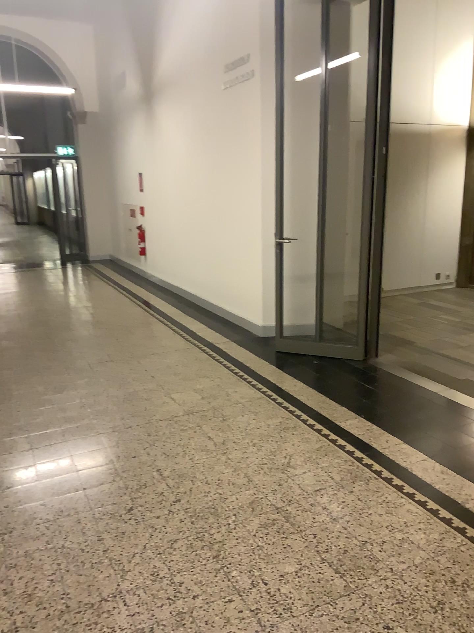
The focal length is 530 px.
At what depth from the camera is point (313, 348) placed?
4863 mm

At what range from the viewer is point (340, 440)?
320 cm

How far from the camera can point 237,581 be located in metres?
2.07

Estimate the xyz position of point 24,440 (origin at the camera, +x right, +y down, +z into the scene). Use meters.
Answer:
(-1.31, 0.81, 3.26)

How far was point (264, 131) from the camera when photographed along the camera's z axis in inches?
180

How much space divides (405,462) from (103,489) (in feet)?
5.35

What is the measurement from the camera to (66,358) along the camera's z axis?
472cm

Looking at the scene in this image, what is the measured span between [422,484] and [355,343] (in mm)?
2164

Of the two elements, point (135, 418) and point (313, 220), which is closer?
point (135, 418)

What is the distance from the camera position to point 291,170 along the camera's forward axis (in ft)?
14.7

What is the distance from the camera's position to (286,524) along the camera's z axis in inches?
95.0

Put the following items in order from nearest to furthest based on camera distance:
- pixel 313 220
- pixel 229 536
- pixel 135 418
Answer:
pixel 229 536
pixel 135 418
pixel 313 220

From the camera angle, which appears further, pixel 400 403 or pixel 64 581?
pixel 400 403

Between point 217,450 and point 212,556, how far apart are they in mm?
916

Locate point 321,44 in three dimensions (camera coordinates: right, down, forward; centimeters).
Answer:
(67, -208, 414)

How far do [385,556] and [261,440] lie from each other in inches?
45.3

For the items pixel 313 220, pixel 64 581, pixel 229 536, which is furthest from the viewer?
pixel 313 220

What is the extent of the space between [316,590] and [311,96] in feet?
11.8

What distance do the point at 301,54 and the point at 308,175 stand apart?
3.10 ft

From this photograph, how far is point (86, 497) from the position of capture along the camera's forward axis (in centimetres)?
265

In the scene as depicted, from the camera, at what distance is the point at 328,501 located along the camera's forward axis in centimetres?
258

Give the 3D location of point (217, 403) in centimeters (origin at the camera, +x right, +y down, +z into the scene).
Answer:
(-13, 67, 377)

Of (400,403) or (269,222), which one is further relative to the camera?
(269,222)
